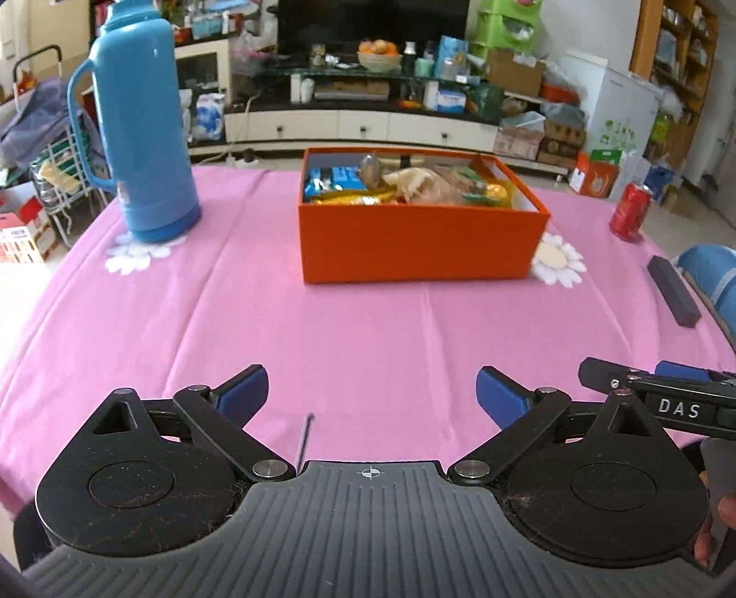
lens-to-pixel <332, 59> distance (millimetres): 1398
lens-to-pixel <413, 160> distance (millimetres): 453
lens-to-pixel <666, 333> distance (millimetres): 367
lens-to-pixel <584, 207> distance (millimetres): 623
